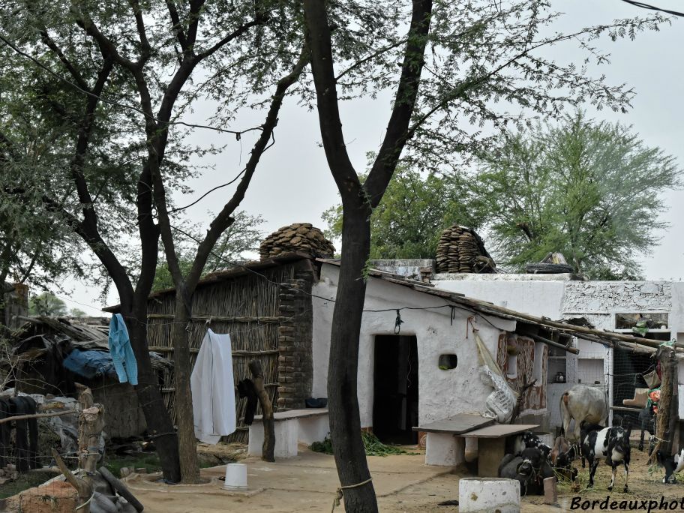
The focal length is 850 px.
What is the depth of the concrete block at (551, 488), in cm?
1043.8
